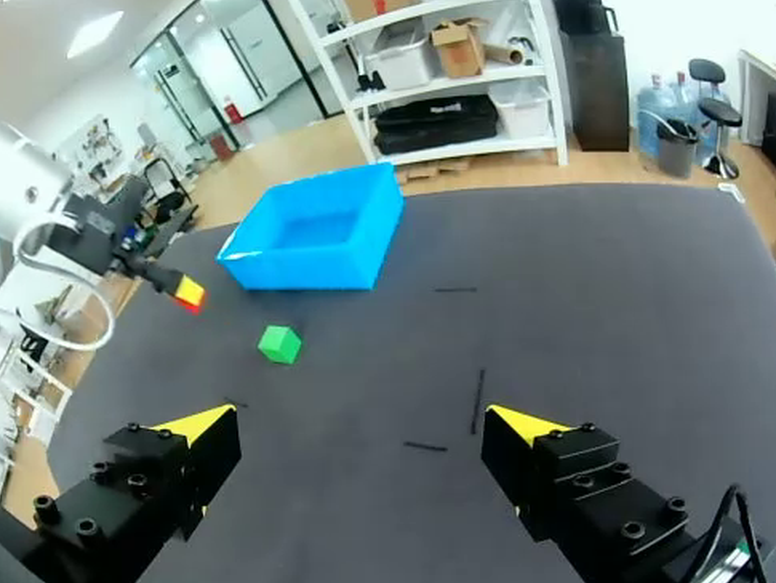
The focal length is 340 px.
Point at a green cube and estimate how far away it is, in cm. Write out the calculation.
Location: (280, 341)
Edge pixels: (262, 335), (298, 353)
Size in the image = sqrt((298 - 262)^2 + (353 - 335)^2) = 40 px
True size: about 4.5 cm
Distance from the camera = focal length * true size / size in the image = 340 * 4.5 / 40 = 38.2 cm
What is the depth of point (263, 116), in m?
3.708
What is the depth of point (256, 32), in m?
2.846
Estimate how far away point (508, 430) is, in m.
0.091
